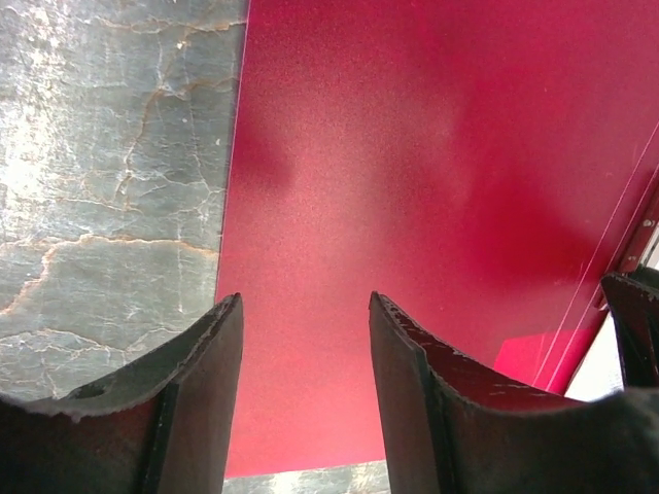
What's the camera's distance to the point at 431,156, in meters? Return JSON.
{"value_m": 0.212}

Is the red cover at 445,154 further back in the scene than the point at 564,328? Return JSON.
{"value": false}

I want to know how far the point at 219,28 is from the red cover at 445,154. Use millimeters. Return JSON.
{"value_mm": 115}

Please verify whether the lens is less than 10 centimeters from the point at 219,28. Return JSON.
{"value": false}

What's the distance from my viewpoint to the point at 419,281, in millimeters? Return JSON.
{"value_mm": 244}

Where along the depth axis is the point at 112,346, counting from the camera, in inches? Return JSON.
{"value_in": 7.8}

